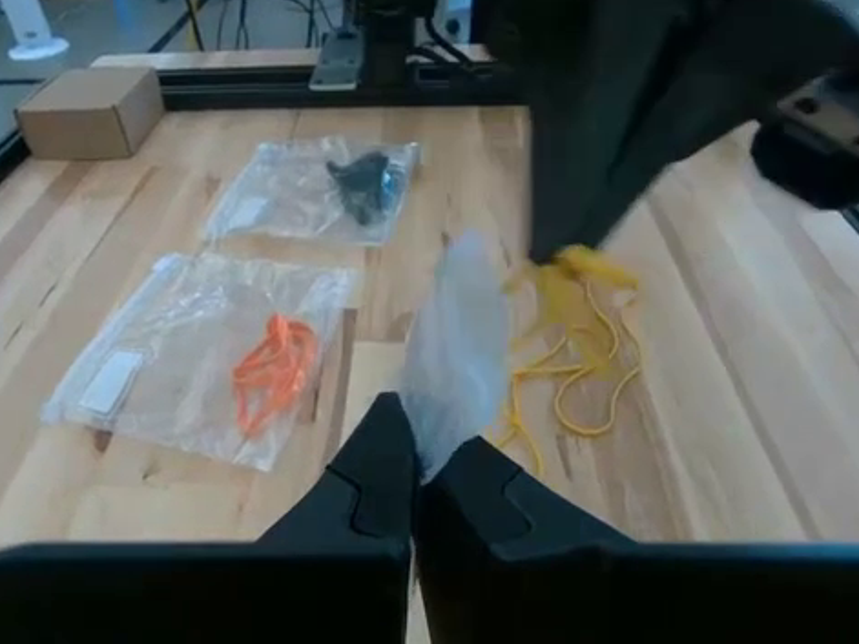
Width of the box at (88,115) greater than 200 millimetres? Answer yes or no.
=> no
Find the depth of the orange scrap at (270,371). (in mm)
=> ~360 millimetres
